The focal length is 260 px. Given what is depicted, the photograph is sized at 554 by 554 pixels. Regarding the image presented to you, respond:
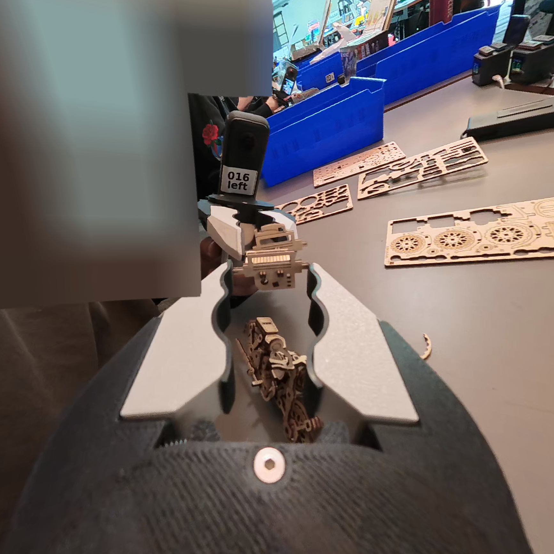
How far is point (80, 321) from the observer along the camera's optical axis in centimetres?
22.2

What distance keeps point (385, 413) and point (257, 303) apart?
0.270 m

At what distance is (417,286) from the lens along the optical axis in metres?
0.259

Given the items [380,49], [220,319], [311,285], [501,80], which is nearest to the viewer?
[220,319]

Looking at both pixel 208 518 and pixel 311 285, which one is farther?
pixel 311 285

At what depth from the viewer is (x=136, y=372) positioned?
0.231 ft

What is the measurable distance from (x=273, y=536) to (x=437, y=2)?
1.239 m

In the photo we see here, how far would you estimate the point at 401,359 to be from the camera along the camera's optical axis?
0.251 ft

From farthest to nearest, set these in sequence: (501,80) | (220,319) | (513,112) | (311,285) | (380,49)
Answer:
(380,49) → (501,80) → (513,112) → (311,285) → (220,319)

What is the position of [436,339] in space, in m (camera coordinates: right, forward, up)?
(0.131, 0.214, -0.053)

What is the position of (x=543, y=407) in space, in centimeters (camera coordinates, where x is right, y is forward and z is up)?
(16.3, 15.9, -8.1)

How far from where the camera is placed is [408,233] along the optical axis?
0.319m

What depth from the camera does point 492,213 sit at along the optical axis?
0.297 m

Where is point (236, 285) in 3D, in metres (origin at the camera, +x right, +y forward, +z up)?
(-0.045, 0.282, -0.011)

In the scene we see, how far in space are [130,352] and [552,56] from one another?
76.4 centimetres

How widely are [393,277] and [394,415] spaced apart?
240mm

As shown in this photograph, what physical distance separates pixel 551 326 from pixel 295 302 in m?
0.211

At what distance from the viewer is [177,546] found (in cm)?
3.8

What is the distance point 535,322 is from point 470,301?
0.139 ft

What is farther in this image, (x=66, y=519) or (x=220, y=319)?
(x=220, y=319)

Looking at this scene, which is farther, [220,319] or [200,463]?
[220,319]

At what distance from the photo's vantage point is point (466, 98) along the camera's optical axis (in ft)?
1.843

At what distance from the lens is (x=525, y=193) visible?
302mm
